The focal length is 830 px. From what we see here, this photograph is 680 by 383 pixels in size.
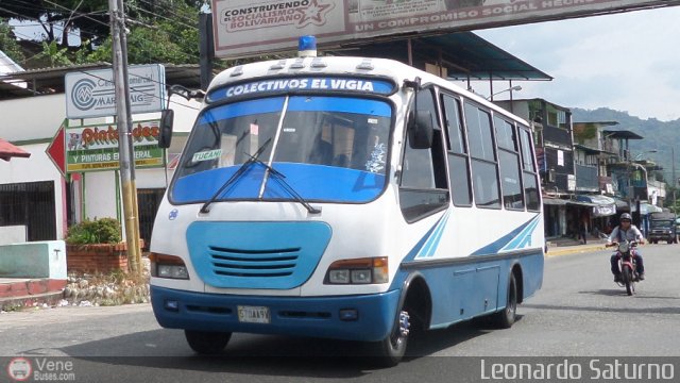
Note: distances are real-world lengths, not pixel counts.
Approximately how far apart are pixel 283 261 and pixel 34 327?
5.73 m

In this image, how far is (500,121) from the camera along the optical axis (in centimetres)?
1117

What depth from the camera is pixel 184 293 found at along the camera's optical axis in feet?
24.1

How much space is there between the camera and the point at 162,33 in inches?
1524

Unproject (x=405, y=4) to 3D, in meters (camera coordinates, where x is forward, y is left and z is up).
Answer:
(17.20, -1.35, 3.85)

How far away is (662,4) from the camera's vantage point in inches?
599

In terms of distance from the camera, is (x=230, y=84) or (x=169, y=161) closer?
(x=230, y=84)

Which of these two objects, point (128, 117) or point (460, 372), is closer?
point (460, 372)

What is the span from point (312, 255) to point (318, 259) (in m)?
0.05

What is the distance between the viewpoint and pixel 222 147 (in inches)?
309

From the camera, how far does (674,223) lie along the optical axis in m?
58.5

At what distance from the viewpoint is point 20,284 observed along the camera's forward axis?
1448 cm

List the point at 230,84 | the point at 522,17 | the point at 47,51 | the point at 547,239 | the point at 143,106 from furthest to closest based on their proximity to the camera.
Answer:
1. the point at 547,239
2. the point at 47,51
3. the point at 143,106
4. the point at 522,17
5. the point at 230,84

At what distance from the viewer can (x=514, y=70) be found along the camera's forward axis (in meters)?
33.6

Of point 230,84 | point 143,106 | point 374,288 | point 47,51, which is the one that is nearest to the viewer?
point 374,288

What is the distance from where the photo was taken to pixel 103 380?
22.8ft

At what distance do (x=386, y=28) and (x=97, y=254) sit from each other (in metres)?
7.91

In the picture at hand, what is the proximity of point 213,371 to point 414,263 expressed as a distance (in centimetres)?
205

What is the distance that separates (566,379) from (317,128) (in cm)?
318

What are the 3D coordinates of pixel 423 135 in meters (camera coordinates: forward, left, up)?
(7.59, -0.76, 0.51)

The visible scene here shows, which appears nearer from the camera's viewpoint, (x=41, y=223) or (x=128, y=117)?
(x=128, y=117)

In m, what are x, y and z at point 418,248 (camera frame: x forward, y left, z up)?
(7.73, -0.73, -0.53)

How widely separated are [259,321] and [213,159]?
1.66 meters
